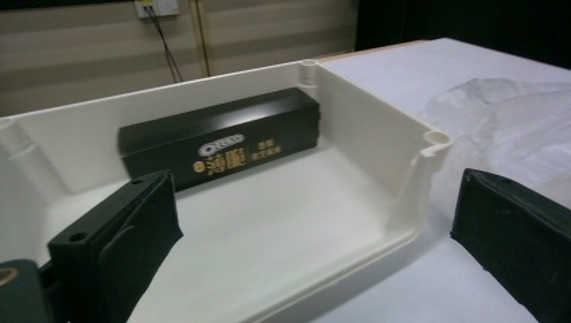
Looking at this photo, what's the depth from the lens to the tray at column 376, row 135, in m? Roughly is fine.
The camera is 0.26m from the tray at column 376, row 135.

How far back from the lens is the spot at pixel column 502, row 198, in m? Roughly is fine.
0.07m.

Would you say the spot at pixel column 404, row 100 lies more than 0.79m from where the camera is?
No.

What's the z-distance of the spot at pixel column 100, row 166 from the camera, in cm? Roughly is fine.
That's 28cm.

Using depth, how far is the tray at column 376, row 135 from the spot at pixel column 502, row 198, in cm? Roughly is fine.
roughly 19cm

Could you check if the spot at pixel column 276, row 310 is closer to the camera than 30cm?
Yes.

